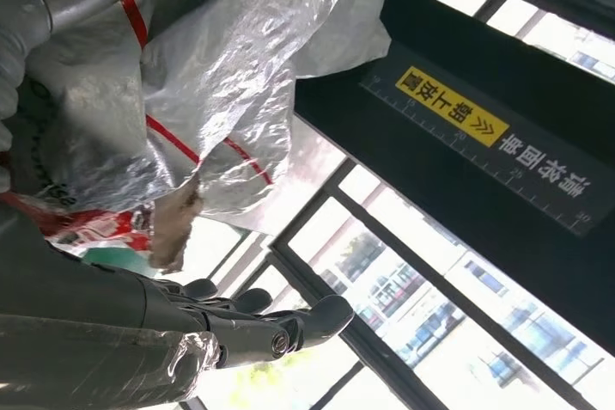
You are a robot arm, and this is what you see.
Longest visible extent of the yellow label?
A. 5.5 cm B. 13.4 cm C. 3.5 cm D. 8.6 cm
D.
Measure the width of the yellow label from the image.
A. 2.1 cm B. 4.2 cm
A.
